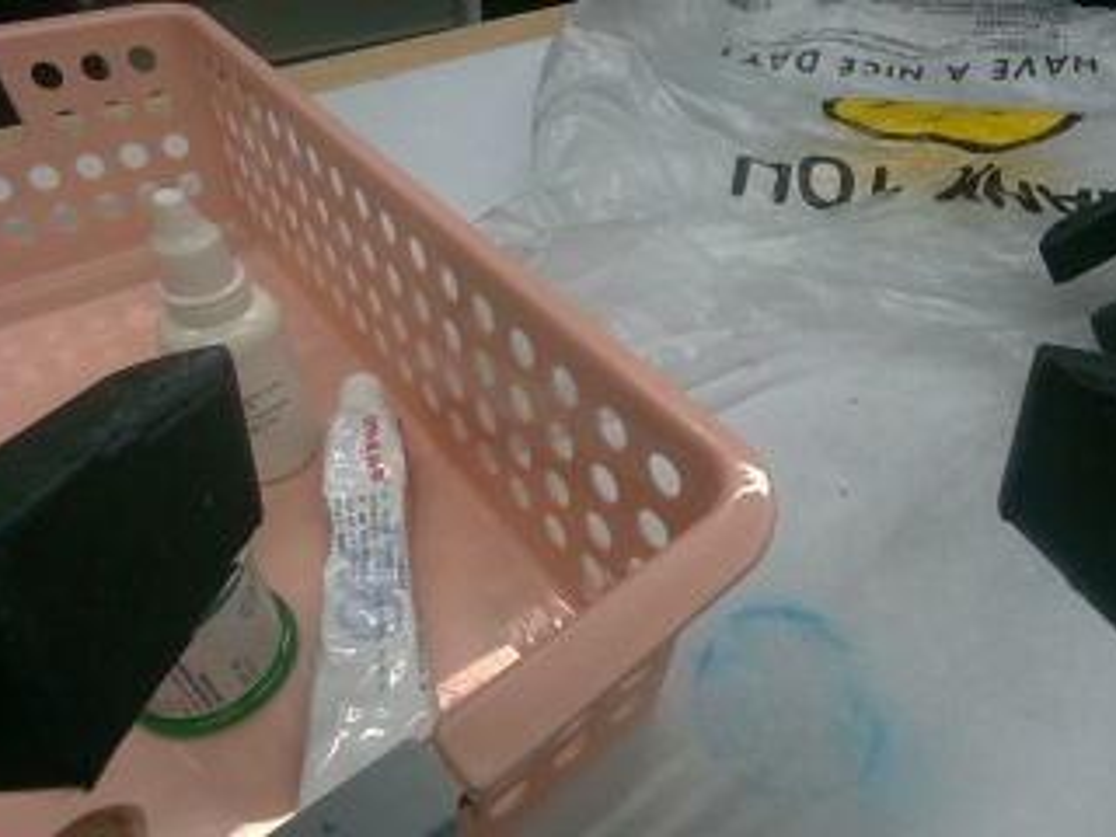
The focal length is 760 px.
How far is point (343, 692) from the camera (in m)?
0.165
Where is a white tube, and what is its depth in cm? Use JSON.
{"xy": [374, 706], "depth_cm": 16.4}
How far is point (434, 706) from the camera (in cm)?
16.8
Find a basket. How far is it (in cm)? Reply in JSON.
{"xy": [591, 496], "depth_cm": 16.6}
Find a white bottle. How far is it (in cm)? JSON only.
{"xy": [221, 312], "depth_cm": 18.4}
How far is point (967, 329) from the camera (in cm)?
28.2
